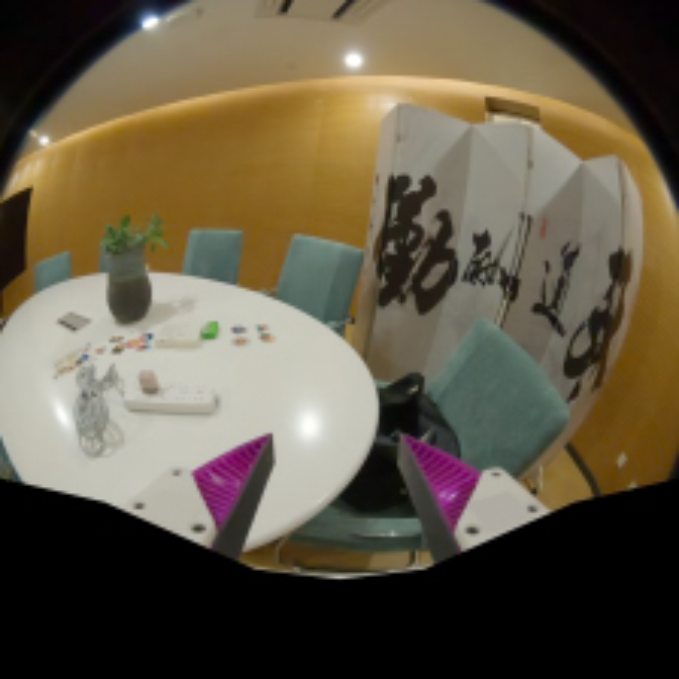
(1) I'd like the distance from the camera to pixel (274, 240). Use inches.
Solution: 104.1 inches
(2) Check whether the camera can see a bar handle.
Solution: No
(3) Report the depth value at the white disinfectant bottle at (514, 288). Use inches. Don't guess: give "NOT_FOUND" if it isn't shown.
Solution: NOT_FOUND
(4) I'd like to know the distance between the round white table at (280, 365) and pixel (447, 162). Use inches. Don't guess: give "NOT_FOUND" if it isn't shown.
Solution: 50.5 inches
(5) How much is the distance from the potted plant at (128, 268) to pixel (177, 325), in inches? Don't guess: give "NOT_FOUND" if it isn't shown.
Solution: 11.6 inches
